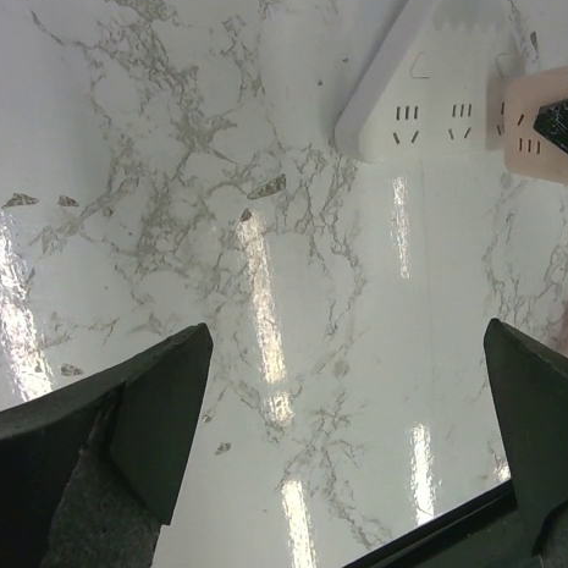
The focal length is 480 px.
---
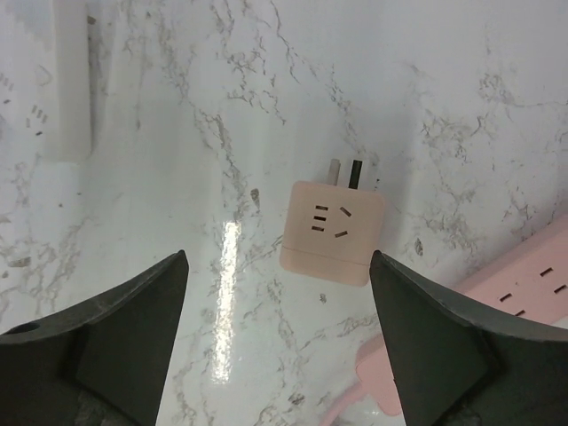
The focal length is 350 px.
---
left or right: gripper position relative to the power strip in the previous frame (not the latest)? Left.
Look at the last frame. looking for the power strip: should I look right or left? Left.
